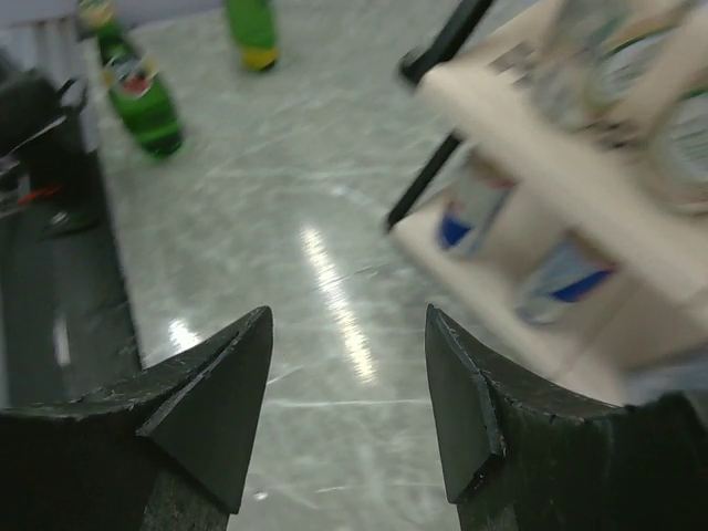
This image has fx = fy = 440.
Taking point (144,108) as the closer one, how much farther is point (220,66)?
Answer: 15 cm
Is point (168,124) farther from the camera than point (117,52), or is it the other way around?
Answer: point (168,124)
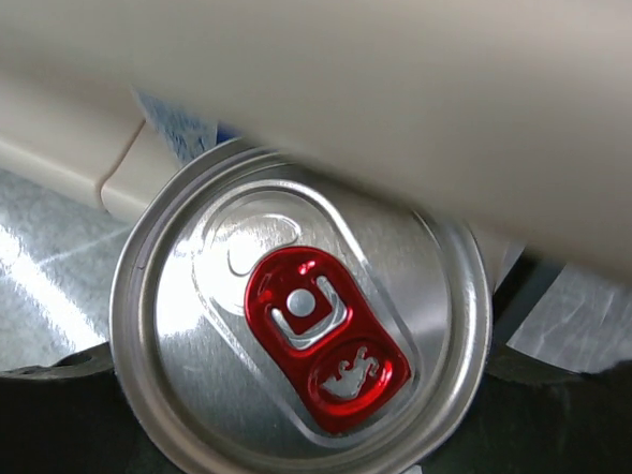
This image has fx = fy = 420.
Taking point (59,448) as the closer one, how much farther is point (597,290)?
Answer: 23 cm
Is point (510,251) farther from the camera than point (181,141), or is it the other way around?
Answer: point (510,251)
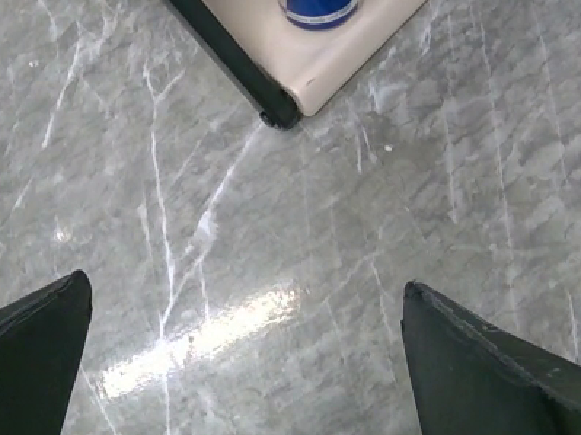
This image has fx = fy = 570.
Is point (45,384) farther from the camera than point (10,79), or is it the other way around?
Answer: point (10,79)
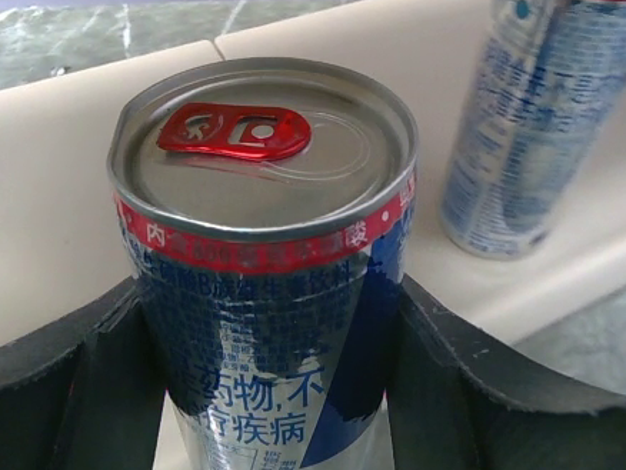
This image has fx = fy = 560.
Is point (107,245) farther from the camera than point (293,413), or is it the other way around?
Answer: point (107,245)
